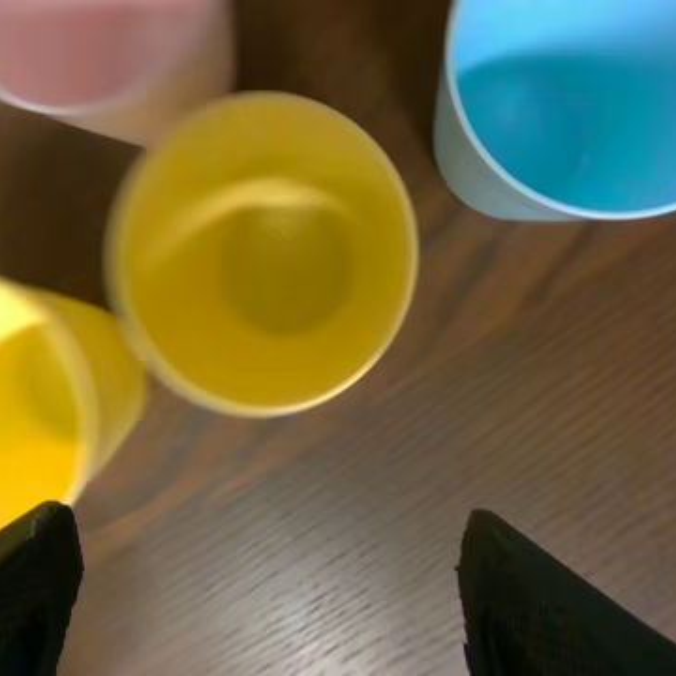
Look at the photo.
### Distance from the jaw tips to the light blue cup at column 624, row 94 along the approach axis? A rough figure will do. Answer in a sentence.
That'd be 13 cm.

### Self-check: in my camera frame, up or down to aim at the light blue cup at column 624, row 94? Tell me briefly.
Up, toward the light blue cup at column 624, row 94.

### Compute the lateral displacement of the light blue cup at column 624, row 94 from the center of the fingertips. A rough figure will do. Tell me briefly.
About 11 cm right, I think.

